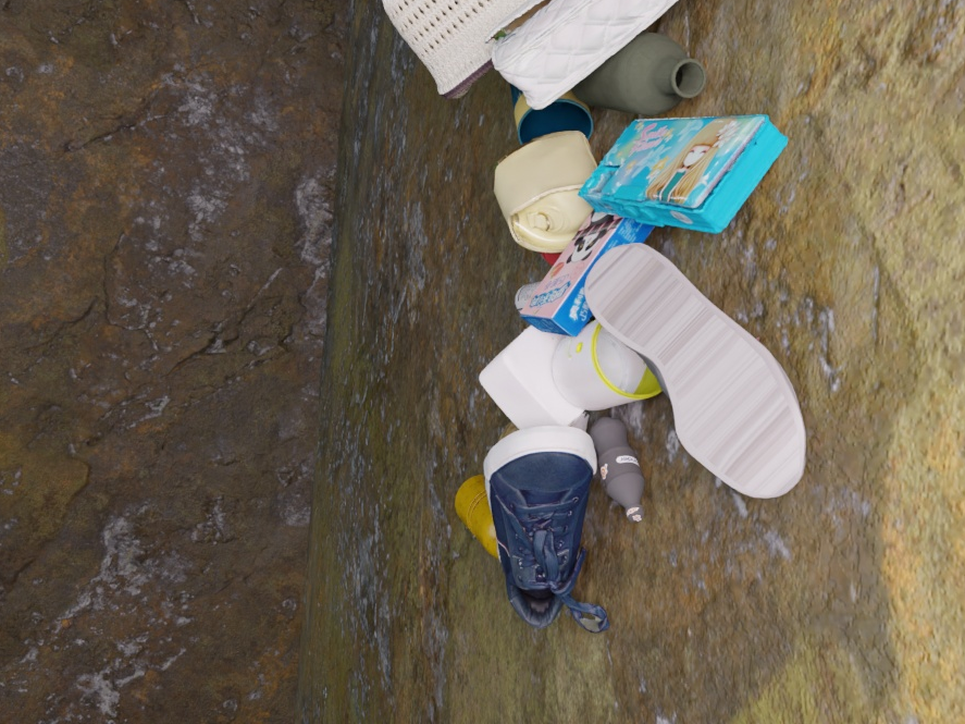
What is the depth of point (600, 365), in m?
0.861
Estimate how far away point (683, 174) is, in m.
0.803
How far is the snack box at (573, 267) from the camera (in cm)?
92.6
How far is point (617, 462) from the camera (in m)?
0.909
